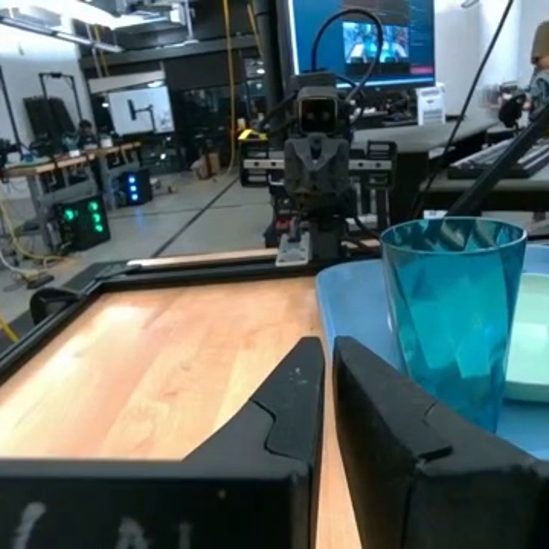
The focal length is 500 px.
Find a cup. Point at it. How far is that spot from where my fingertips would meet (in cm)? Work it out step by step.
Where the fingertips would meet: pixel (327, 366), depth ~ 11.0 cm
Cup: pixel (452, 256), depth ~ 28.4 cm
Ahead = object depth - fingertip depth = 28.4 - 11.0 = 17.4 cm
Right of the fingertips ~ 8.8 cm
Down from the fingertips ~ -3.2 cm
Straight-line distance = sqrt(ahead**2 + right**2 + down**2) = sqrt(17.4**2 + 8.8**2 + (-3.2)**2) = 19.8 cm
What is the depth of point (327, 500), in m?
0.326
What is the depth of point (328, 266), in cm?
75.4
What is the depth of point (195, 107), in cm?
540.2
